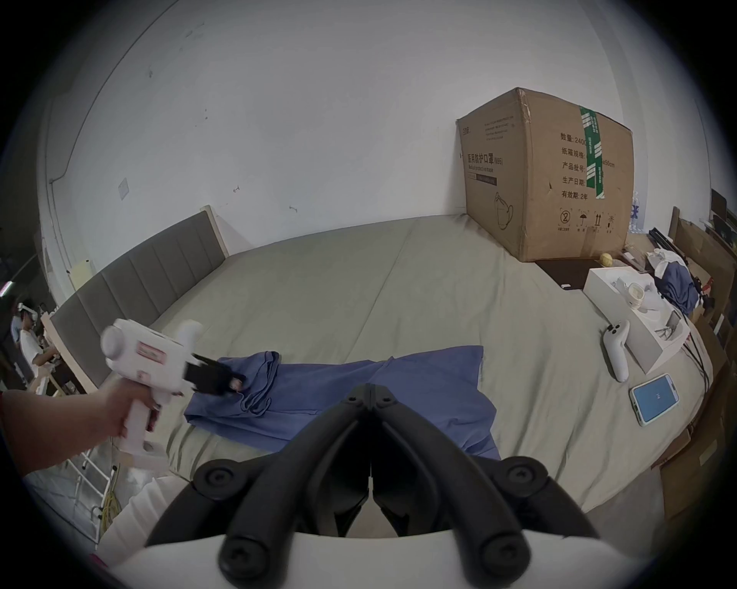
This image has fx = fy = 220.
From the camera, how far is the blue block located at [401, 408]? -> This photo doesn't show any blue block.
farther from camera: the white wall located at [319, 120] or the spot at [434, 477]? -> My answer is the white wall located at [319, 120].
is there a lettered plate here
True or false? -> False.
